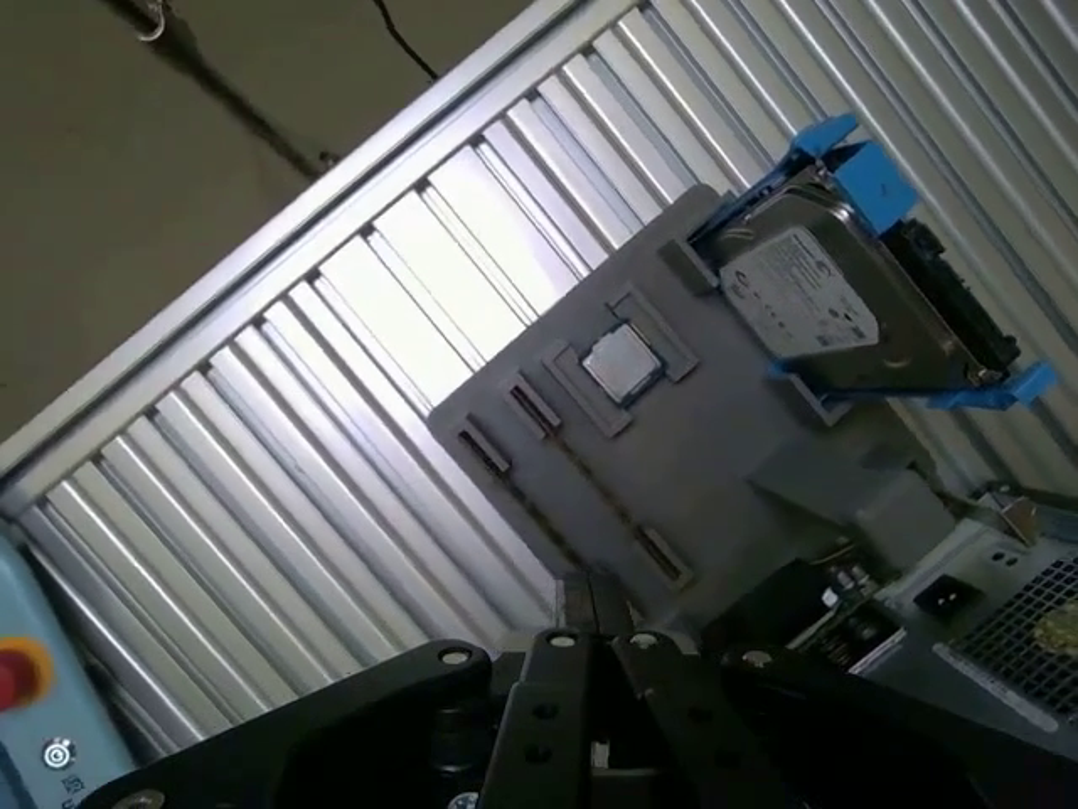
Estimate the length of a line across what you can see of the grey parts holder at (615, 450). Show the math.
Actual size: about 16.8 cm
Edges: (537, 552), (766, 356)
Size in the image = sqrt((766 - 537)^2 + (552 - 356)^2) = 301 px
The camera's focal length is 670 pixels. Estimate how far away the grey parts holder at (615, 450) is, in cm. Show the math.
Distance = focal length * actual size / size in the image = 670 * 16.8 / 301 = 37.4 cm
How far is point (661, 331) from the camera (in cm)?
35.9
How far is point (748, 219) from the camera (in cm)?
28.1
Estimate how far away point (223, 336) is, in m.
0.37
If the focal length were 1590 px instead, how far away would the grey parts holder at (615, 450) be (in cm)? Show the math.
Distance = focal length * actual size / size in the image = 1590 * 16.8 / 301 = 88.7 cm
